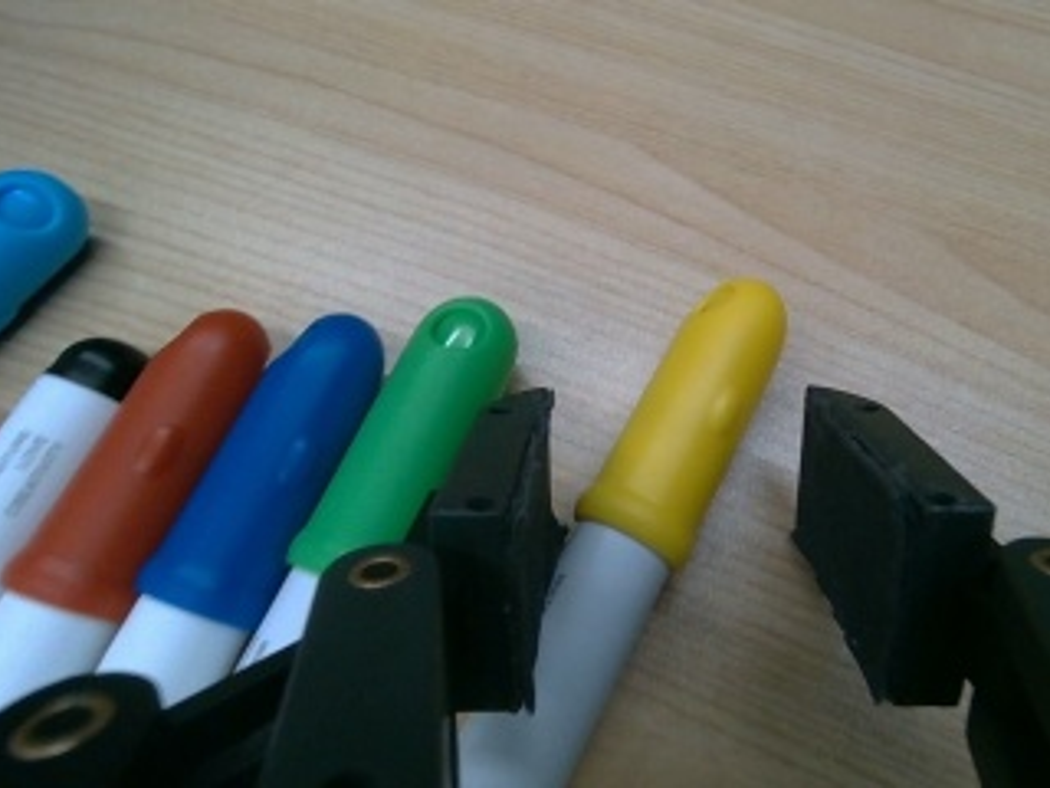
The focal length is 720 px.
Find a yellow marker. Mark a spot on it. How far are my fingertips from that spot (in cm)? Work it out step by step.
Where the fingertips would meet: pixel (672, 435), depth ≈ 11.2 cm
Yellow marker: pixel (644, 503), depth ≈ 10.0 cm
Forward = object depth − fingertip depth = 10.0 − 11.2 = -1.2 cm
Right of the fingertips ≈ -0.5 cm
Down from the fingertips ≈ 0.9 cm
Total distance = √(forward² + right² + down²) = √((-1.2)² + (-0.5)² + 0.9²) = 1.6 cm
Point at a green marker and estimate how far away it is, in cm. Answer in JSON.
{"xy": [444, 382], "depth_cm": 10.3}
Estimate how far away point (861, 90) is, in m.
0.150
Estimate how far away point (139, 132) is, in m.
0.143
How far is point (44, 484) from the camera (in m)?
0.098
